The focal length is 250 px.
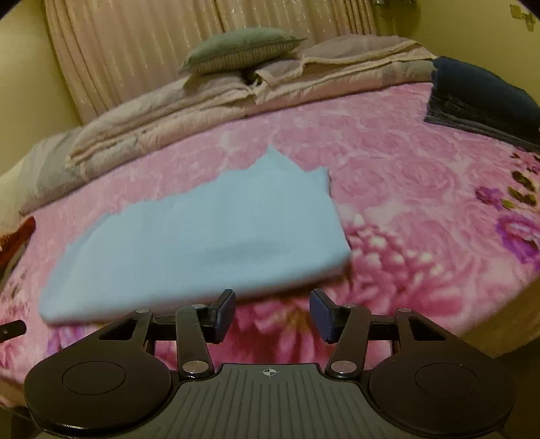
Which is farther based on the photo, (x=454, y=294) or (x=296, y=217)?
(x=296, y=217)

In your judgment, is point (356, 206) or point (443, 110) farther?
point (443, 110)

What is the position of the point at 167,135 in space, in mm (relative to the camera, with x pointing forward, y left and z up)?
(707, 318, 310)

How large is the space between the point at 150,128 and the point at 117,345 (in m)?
0.825

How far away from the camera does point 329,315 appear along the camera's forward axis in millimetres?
96

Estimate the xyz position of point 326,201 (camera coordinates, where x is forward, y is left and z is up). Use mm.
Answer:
(295, -69, 39)

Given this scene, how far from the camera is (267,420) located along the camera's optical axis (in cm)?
4.0

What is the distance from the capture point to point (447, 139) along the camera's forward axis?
1.283ft

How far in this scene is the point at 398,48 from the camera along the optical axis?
644 mm

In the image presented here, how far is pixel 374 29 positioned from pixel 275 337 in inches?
88.52

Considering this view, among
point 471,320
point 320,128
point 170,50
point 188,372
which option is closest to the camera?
point 188,372

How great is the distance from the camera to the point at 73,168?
0.710m

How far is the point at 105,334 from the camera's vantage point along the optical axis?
0.220 feet

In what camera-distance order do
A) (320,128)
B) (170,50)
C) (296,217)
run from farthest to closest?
(170,50) → (320,128) → (296,217)

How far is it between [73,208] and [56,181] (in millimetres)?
266

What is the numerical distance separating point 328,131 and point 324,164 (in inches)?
6.13

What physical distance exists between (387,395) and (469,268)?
218mm

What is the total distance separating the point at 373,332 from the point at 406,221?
21.8 centimetres

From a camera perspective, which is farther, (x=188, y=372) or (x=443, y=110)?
(x=443, y=110)

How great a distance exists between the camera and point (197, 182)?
484 mm

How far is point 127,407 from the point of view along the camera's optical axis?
0.038m

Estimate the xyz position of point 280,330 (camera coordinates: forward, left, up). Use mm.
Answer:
(221, -11, -89)

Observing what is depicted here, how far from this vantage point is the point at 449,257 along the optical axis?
0.664 feet
